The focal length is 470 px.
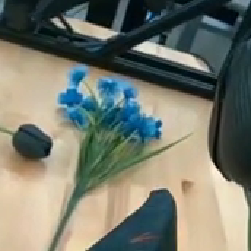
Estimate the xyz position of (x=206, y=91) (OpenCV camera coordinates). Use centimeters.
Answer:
(14.8, -6.1, 84.2)

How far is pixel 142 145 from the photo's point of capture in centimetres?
63.9

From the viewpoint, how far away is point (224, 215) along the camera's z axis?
0.576 m

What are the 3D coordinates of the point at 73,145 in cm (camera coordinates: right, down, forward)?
(-6.3, 2.5, 61.0)

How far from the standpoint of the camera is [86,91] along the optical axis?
2.398 feet

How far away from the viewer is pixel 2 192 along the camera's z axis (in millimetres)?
506

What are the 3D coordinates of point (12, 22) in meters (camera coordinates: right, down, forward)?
(-0.175, -0.162, 0.780)

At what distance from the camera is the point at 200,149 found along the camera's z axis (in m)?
0.691

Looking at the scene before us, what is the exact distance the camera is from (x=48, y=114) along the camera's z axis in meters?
0.652

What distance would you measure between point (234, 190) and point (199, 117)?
18.1 centimetres

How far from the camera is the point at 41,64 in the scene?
0.762 m

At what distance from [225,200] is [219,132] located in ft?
1.619

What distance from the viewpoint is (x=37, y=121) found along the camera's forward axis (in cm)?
62.9

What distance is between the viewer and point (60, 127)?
633 mm
